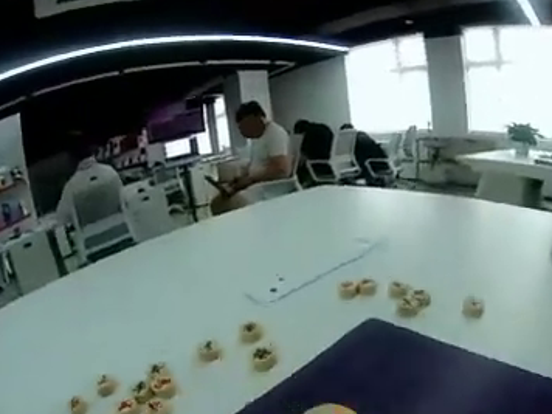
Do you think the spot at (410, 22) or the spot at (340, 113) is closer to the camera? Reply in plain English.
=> Checking the spot at (410, 22) against the spot at (340, 113), the one with less depth is the spot at (410, 22).
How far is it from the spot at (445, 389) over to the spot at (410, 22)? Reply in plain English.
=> The estimated distance from the spot at (410, 22) to the spot at (445, 389) is 5.22 meters.
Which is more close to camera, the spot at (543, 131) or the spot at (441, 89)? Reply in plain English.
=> Out of the spot at (543, 131) and the spot at (441, 89), closest to the camera is the spot at (543, 131).
